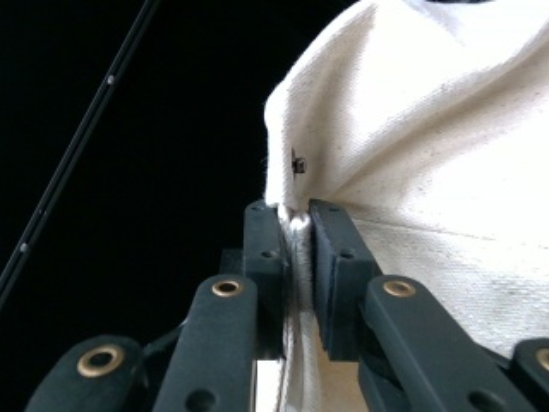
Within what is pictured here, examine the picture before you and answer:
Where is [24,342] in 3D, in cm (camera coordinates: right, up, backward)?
(-66.1, -36.2, -95.6)

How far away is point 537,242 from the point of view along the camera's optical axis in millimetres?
149

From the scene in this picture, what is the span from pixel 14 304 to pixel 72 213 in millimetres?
274

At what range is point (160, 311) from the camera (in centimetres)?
111.3

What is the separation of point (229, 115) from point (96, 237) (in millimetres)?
528

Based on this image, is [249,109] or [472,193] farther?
[249,109]

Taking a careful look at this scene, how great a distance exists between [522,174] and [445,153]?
0.030m

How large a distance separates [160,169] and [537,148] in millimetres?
1028

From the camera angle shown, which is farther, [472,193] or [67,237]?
[67,237]

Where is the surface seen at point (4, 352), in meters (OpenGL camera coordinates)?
(-0.704, -0.383, -0.938)

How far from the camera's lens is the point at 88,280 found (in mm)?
1011

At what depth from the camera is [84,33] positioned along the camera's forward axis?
0.957 m

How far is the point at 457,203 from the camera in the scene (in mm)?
158

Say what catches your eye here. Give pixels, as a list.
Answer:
- small metal stud (299, 162)

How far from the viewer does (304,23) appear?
1253 millimetres

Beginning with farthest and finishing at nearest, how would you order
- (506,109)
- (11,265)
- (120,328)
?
(120,328) > (11,265) > (506,109)

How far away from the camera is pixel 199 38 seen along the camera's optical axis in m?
1.101

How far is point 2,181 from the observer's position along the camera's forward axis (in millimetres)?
899
